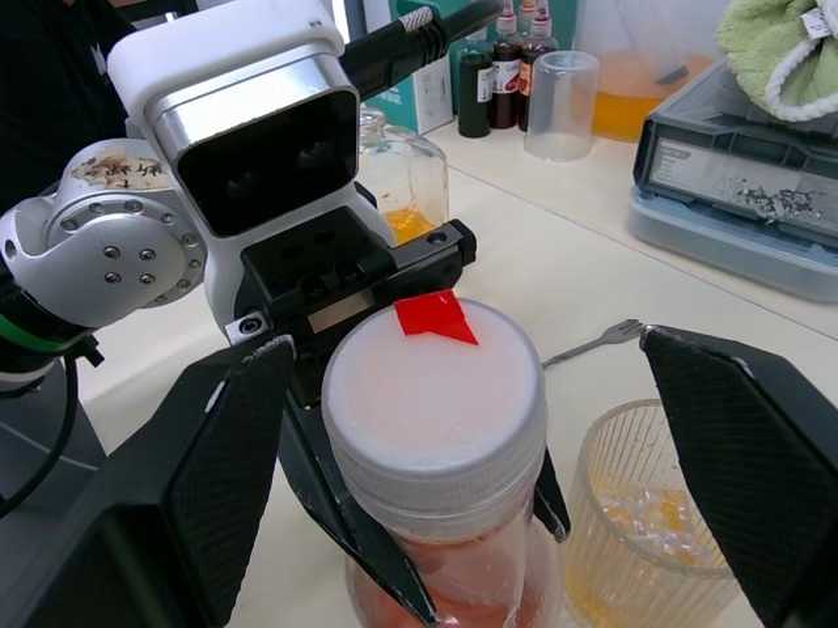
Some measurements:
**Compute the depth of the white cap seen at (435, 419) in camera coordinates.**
Looks like 8.5 cm.

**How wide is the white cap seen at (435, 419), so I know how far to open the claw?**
I'd put it at 3.7 cm.

